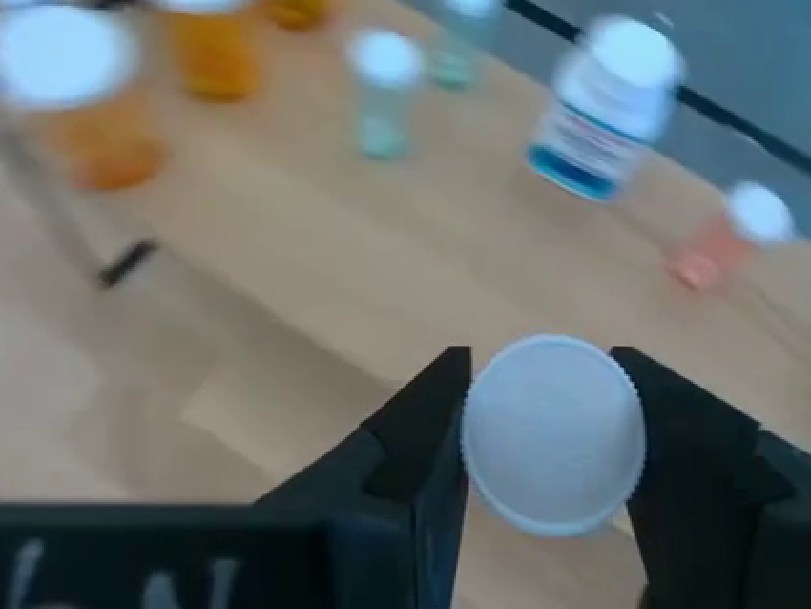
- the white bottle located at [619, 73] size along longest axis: 9.0 cm
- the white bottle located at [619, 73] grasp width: 5.8 cm
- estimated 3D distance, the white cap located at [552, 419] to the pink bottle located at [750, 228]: 21.1 cm
